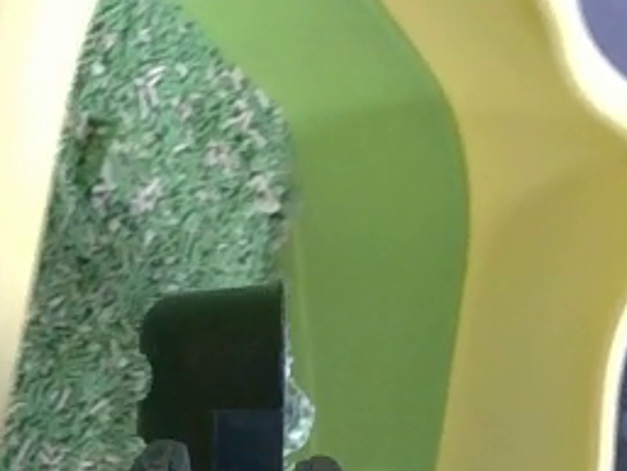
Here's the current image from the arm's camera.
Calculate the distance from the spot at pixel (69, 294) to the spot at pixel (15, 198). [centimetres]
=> About 17.7 centimetres, straight-line.
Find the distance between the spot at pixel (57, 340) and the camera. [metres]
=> It's roughly 0.287 metres from the lens.
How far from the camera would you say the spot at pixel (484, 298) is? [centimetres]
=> The depth is 34.4 centimetres.
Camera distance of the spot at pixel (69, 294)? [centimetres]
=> 28.9 centimetres.
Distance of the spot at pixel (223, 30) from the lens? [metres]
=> Somewhere near 0.325 metres.
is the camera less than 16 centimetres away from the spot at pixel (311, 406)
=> no
